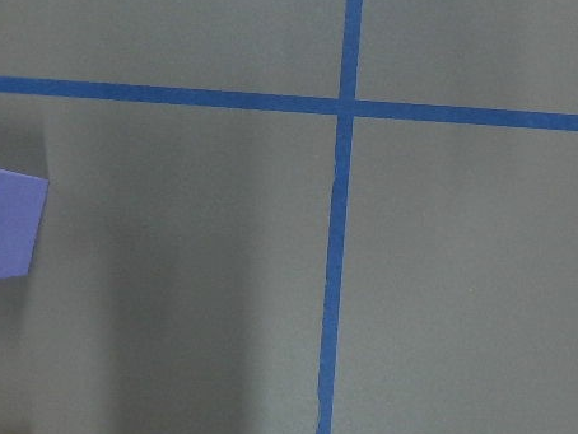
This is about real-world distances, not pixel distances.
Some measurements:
* **spatial distance pixel (x=444, y=38) to pixel (x=558, y=248):** 148 mm
* **pixel (x=35, y=148) / pixel (x=401, y=171) distance:** 228 mm
* **d(pixel (x=213, y=290), pixel (x=299, y=419)):** 97 mm
* **pixel (x=299, y=419) camera range:** 366 mm
* **pixel (x=444, y=38) depth value:** 359 mm
* **pixel (x=401, y=171) range from camera:** 361 mm
